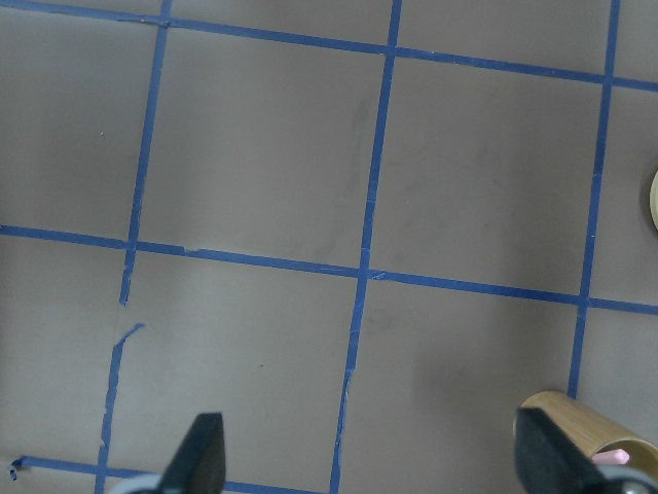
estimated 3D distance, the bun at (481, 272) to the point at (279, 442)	Bun not visible
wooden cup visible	1
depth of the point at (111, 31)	503 millimeters
